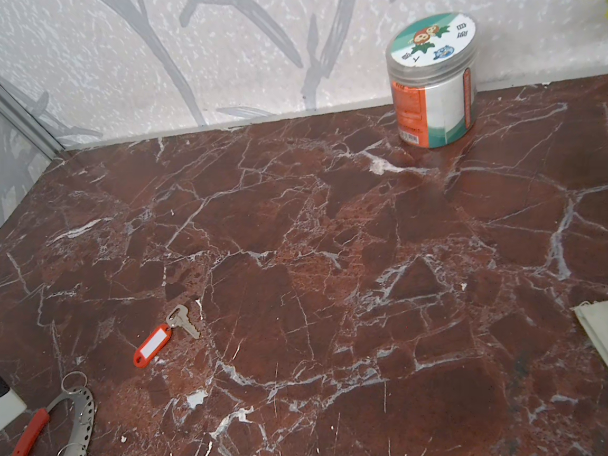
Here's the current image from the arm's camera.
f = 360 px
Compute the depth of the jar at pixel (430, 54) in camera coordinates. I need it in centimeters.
32.1 centimeters.

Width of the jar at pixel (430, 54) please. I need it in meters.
0.075 meters.

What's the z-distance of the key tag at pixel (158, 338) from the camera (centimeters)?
37.5 centimeters.

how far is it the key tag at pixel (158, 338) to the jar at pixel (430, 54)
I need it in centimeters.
36.8 centimeters.

